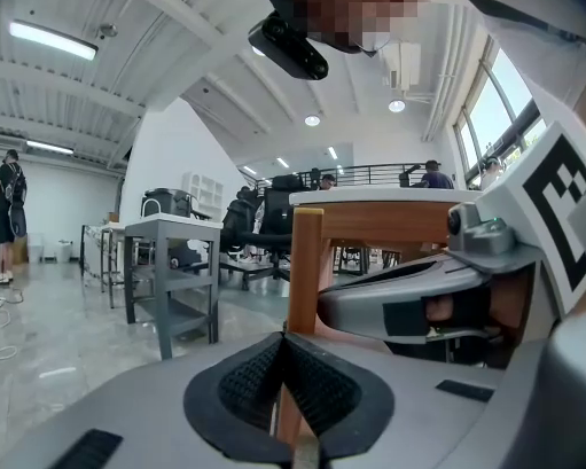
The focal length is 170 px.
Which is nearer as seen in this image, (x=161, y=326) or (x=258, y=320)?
(x=161, y=326)

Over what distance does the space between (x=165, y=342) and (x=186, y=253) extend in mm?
1830

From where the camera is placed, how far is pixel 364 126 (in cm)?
645.9

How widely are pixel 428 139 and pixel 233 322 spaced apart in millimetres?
8402

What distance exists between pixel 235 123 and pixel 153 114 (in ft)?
21.073

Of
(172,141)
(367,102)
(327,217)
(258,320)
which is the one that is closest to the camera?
(327,217)

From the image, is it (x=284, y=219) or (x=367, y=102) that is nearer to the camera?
(x=284, y=219)

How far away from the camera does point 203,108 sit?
19.903ft

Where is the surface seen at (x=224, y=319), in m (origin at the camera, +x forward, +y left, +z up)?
(1.055, 0.476, -0.587)

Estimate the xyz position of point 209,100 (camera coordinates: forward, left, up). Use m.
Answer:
(5.786, 3.333, 5.648)

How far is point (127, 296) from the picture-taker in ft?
3.355

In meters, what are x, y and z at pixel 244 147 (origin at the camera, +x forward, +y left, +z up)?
(8.824, 2.573, 4.829)

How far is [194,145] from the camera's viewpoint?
3.620m

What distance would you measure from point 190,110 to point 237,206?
3.901 meters

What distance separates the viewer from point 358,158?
21.607ft

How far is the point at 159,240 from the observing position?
2.383 ft

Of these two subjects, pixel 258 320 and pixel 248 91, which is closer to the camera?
pixel 258 320

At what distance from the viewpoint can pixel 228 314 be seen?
1063 millimetres

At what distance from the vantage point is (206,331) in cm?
105.6

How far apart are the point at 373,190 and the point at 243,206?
1434 mm

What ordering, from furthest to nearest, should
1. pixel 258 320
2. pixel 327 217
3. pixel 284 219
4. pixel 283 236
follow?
pixel 284 219 > pixel 283 236 > pixel 258 320 > pixel 327 217

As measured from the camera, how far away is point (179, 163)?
324.2cm

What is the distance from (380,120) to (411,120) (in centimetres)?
125.7
